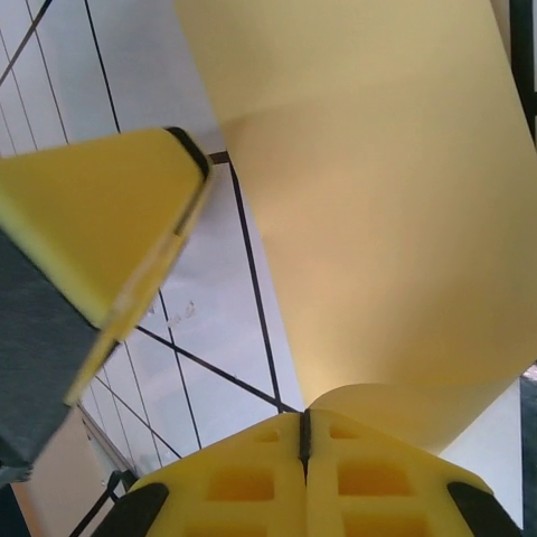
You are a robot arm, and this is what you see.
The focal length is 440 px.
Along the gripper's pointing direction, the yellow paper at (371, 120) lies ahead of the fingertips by 43 mm.
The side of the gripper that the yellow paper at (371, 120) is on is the right.
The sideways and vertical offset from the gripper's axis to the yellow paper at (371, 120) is 16 mm to the right and 58 mm up.
